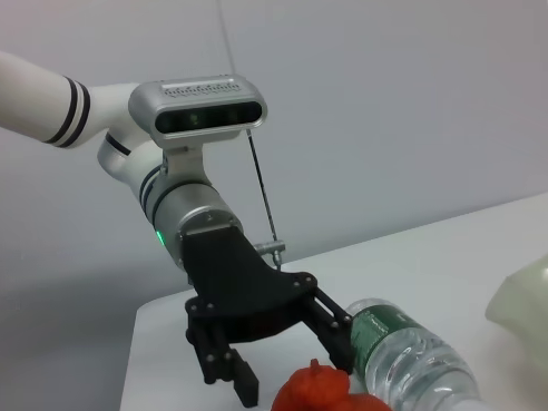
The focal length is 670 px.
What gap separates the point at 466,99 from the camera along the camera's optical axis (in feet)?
2.83

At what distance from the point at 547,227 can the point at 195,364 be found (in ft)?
1.39

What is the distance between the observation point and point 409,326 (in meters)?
0.44

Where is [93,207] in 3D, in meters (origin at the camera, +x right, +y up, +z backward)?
(-0.221, -0.003, -0.829)

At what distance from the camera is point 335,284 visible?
737 millimetres

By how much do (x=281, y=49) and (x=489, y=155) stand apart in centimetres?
30.3

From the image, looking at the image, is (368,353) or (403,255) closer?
(368,353)

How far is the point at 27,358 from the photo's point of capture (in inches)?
33.65

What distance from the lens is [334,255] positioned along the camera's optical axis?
0.84 metres

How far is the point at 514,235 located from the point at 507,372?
0.32m

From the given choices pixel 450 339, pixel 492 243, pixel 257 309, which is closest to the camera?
pixel 257 309

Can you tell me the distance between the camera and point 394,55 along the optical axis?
0.84 meters

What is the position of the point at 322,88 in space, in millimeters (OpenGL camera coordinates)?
(60, 146, -844)

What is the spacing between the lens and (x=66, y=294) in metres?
0.84

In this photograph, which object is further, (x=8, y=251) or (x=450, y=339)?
(x=8, y=251)

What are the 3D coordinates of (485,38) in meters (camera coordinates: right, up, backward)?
(0.263, 0.208, -0.850)

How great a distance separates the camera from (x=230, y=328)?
417mm

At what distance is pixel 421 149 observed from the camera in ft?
2.86

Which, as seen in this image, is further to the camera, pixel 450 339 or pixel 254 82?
pixel 254 82

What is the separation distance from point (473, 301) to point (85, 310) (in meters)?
0.48

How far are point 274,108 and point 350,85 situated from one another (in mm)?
99

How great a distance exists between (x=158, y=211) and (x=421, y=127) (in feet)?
1.48

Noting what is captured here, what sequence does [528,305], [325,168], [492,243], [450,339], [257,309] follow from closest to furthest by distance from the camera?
[257,309] → [528,305] → [450,339] → [492,243] → [325,168]
